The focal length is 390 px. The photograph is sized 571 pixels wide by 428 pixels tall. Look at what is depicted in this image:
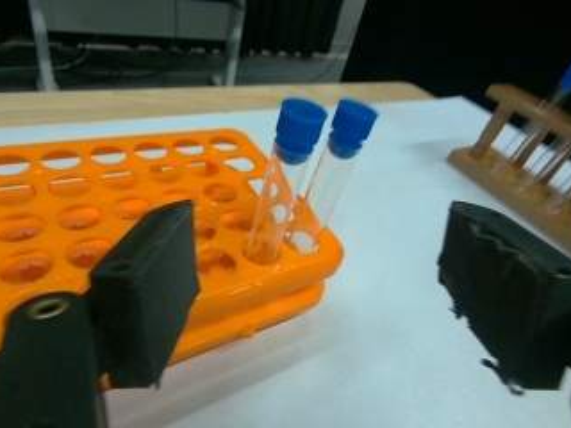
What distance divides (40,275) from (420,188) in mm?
304

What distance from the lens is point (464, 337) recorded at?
0.230 meters

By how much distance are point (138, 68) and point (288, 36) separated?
978 mm

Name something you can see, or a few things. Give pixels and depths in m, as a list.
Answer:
- orange rack (13, 205): 0.162 m
- wooden rack (564, 214): 0.349 m

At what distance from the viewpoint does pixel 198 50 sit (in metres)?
2.113

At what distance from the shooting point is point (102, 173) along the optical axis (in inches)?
7.52

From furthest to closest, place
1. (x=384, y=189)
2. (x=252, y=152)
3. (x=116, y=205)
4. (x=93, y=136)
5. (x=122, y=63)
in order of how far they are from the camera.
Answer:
(x=122, y=63), (x=384, y=189), (x=93, y=136), (x=252, y=152), (x=116, y=205)

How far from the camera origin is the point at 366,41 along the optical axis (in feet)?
4.718

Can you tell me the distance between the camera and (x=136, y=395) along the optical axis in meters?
0.162

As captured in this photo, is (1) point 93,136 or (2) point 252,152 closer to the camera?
(2) point 252,152

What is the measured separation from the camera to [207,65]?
6.711 feet

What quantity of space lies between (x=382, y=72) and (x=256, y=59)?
1.100 m

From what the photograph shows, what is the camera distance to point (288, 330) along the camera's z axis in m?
0.204

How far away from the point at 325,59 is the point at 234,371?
270.5cm

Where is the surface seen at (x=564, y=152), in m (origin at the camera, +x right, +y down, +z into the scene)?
(0.255, -0.056, 0.352)

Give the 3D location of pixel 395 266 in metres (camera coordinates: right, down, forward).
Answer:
(0.074, 0.036, 0.263)

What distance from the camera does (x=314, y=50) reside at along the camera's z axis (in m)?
2.551

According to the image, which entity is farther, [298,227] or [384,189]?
[384,189]
